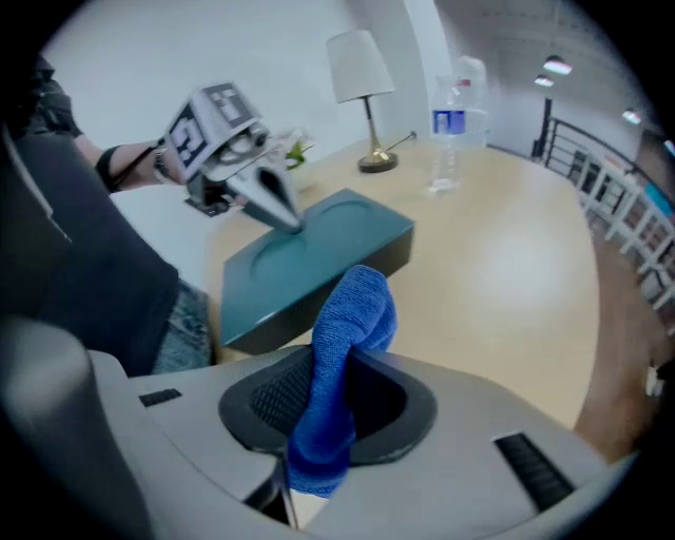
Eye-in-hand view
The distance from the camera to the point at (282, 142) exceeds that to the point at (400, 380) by 31 centimeters.
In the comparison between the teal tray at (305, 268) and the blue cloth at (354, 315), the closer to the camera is the blue cloth.
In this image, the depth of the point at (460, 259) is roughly 19 centimeters.
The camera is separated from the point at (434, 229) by 23 centimeters.
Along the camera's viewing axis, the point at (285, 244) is 20 centimeters out.
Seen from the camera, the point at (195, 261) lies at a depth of 56 centimeters.
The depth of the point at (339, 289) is 11 centimeters.
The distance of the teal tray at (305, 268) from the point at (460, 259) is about 21 centimeters.
